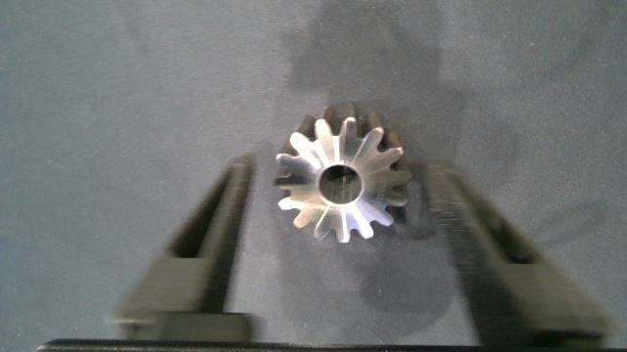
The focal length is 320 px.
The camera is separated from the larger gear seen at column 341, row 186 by 114 millimetres.
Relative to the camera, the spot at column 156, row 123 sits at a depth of 154 millimetres.
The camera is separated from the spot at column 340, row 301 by 184 millimetres.
